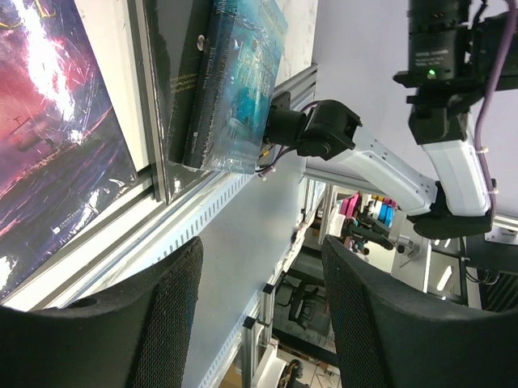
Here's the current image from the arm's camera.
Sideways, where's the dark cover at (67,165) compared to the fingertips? 13.3 cm left.
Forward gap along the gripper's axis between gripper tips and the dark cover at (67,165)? Roughly 7.3 cm.
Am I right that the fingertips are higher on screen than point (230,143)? No.
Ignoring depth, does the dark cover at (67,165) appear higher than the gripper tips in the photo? Yes.
